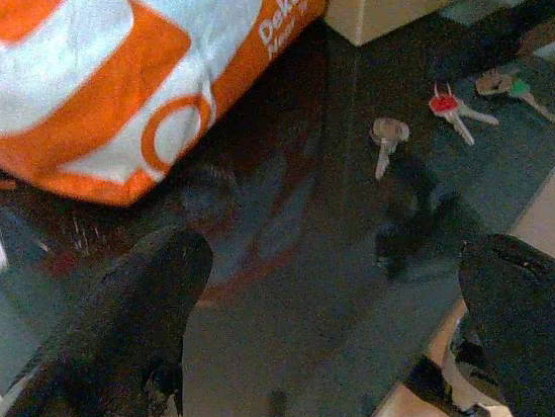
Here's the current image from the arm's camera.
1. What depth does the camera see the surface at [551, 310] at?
About 7.0cm.
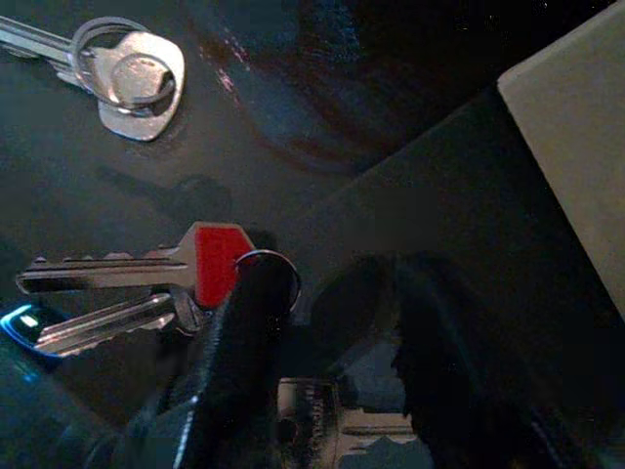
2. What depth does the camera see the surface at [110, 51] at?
About 11.0cm.
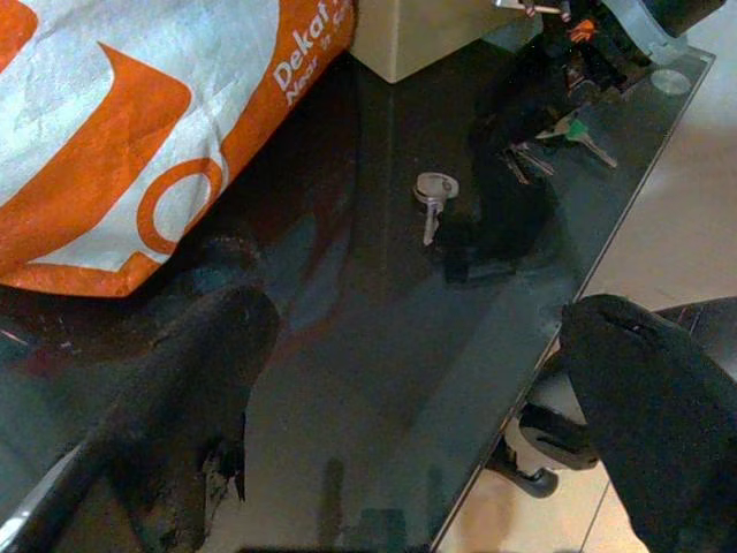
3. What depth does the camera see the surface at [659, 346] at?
About 7.5cm.
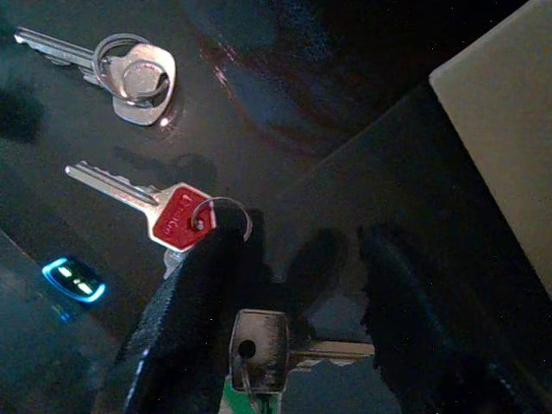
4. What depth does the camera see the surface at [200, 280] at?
About 7.5cm.
